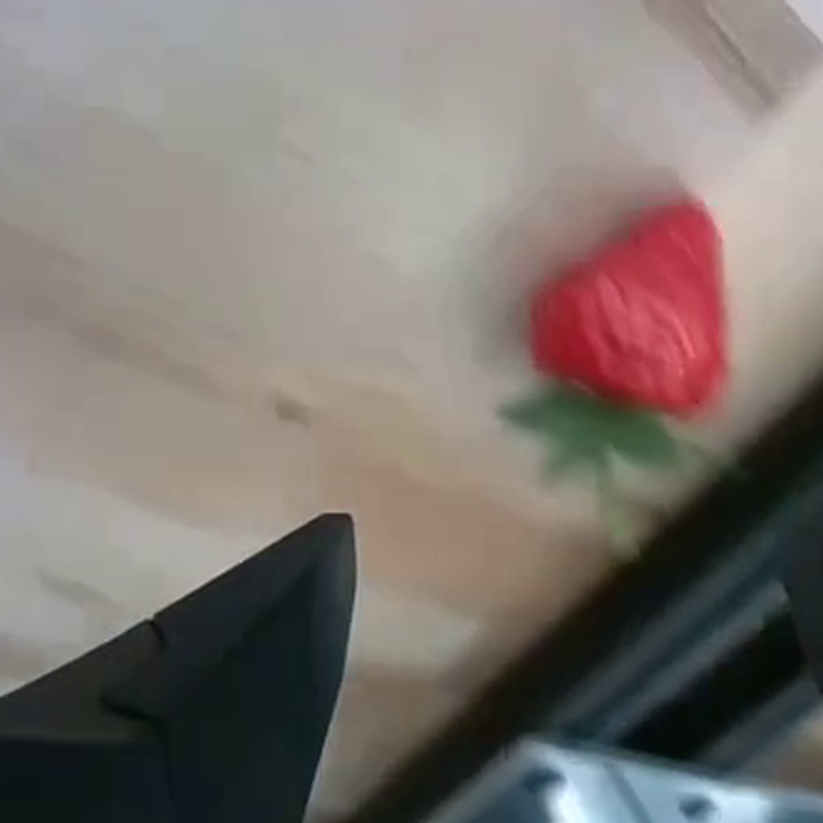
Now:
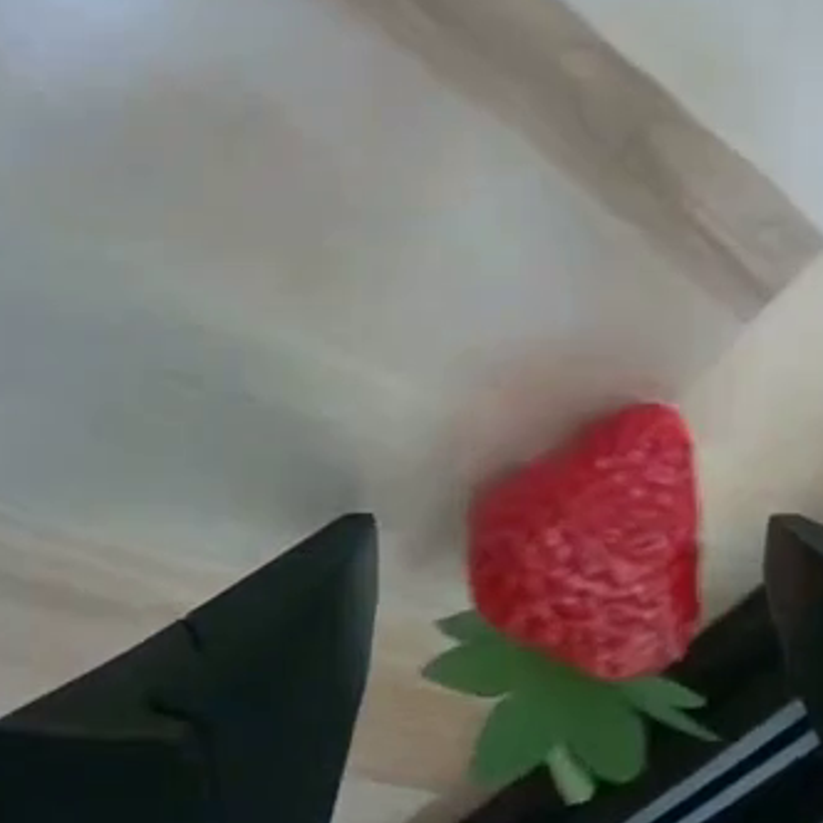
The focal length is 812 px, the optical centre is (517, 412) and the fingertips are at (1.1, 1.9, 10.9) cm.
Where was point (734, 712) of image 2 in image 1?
[766, 465]
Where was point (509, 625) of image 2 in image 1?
[573, 375]
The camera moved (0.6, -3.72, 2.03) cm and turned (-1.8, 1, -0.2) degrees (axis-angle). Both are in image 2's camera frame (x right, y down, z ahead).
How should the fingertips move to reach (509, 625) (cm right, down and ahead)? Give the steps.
Same point in image 1: (573, 375)
Lens distortion: small
With the camera's turn undone = (573, 375) rotated by (1.8, -1, 0.2) degrees = (559, 350)
Disparity in y = 350 - 625 = -275 px
Pixels from centre = 350 - 412 = -62 px
Depth = (focal length * move down - pixels from centre * move ahead) / disparity = (812 * (-3.72) - (-62) * 2.03) / (-275) = (-3020.64 - (-125.86)) / (-275) = -2894.78 / (-275) = 10.5 cm
Right of the camera = (x - centre x) * depth / focal length = (509 - 517) * 10.5 / 812 = -0.1 cm
Down from the camera = (y - centre y) * depth / focal length = (625 - 412) * 10.5 / 812 = 2.8 cm
Offset = (right, down, depth) - fingertips = (-0.1, 2.8, 10.5) - (1.1, 1.9, 10.9) = (-1.2, 0.9, -0.4) cm
If I closed now, would that point be between the fingertips? yes
